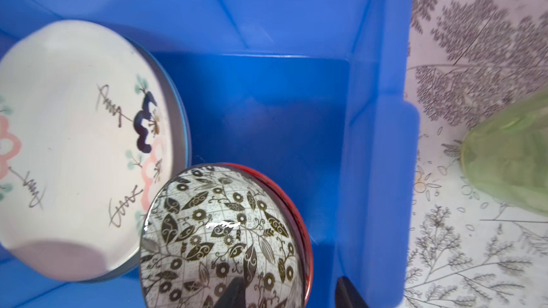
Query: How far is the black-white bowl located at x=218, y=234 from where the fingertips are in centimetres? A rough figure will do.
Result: Roughly 10cm
